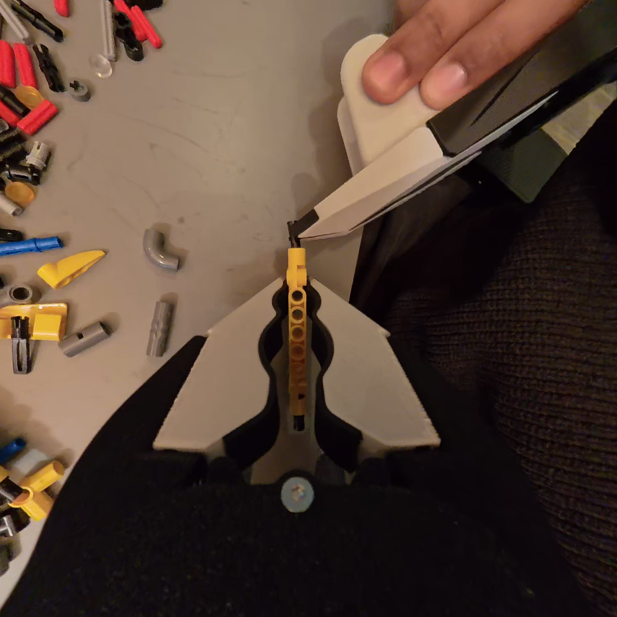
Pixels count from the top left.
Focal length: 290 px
### Roughly how much farther back than the grey elbow at (159, 249) is pixel (313, 164)?
37 millimeters.

### Tell me how far into the scene the grey table at (215, 112) sits, measured from the camera.
142 millimeters, roughly.

### What is the direct line distance between the grey elbow at (159, 249) and the grey table at (215, 112)?
Roughly 76 millimeters in a straight line.

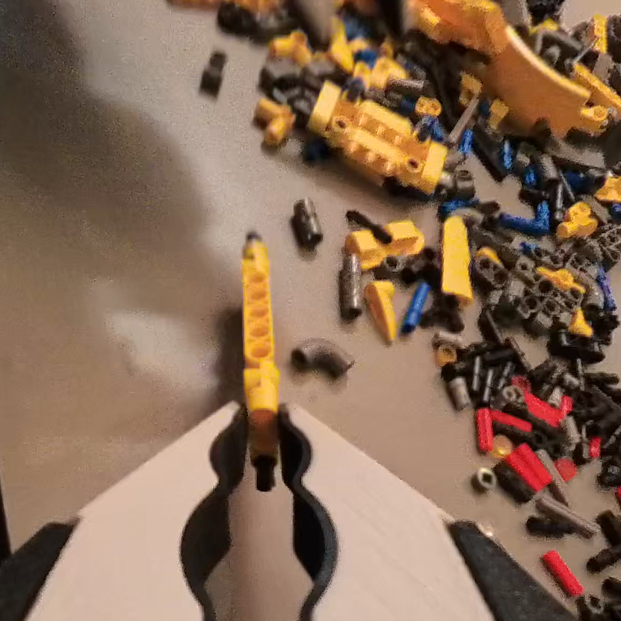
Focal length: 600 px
### Tell me how far into the scene pixel (27, 226) sits, measured from the camera.
194 millimeters, roughly.

### What is the direct line distance between the grey table at (58, 187) and pixel (115, 116)?
Roughly 43 millimeters in a straight line.

